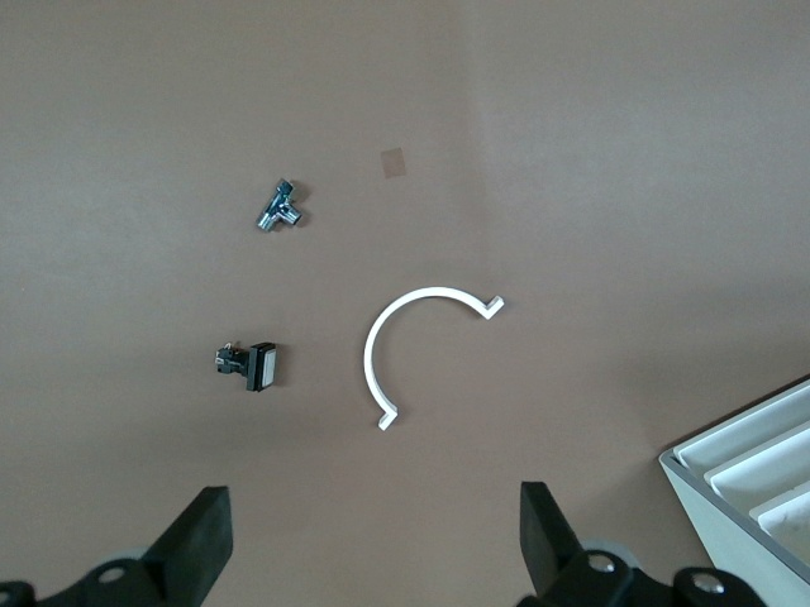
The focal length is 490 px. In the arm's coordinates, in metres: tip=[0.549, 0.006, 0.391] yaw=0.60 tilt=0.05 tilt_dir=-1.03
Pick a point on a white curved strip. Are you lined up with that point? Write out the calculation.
White curved strip: at (487, 310)
Where the gripper would land: (401, 316)
Offset right in the picture ≈ 0.097 m
Offset up in the picture ≈ 0.007 m
Picture right, in the arm's axes = (cos(yaw), sin(yaw)) = (cos(0.60), sin(0.60)) = (0.825, 0.565)
Picture up, in the arm's axes = (-sin(yaw), cos(yaw)) = (-0.565, 0.825)
Move = offset right × picture right + offset up × picture up = 0.097 × (0.825, 0.565) + 0.007 × (-0.565, 0.825) = (0.076, 0.061) m
Goal = tip + move = (0.549, 0.006) + (0.076, 0.061) = (0.625, 0.067) m
Length of the move = √(0.076² + 0.061²) = 0.097 m
Lined up (within 0.02 m)? 0.097 ≥ 0.02, so no
